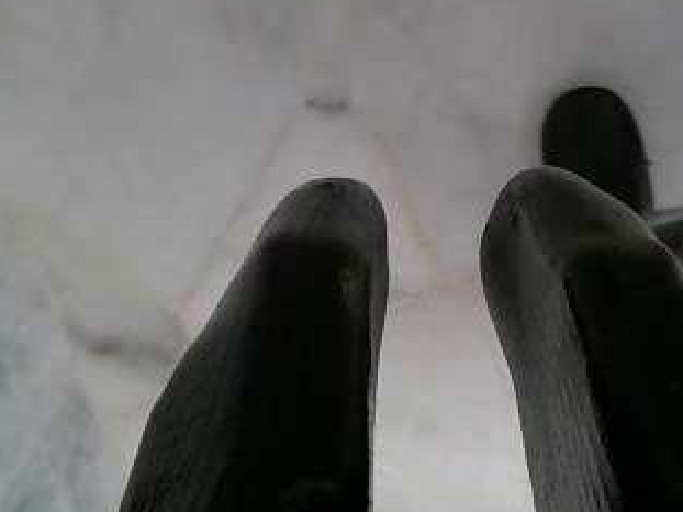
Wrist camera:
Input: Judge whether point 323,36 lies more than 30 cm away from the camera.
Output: Yes
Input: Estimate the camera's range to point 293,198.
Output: Around 9.7 cm.
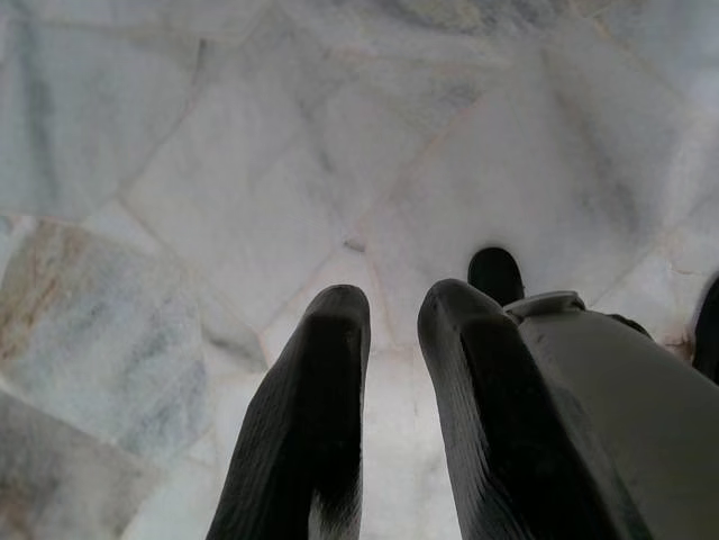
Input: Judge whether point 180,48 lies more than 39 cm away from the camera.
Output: Yes
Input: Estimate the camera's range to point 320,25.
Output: Around 64.5 cm.
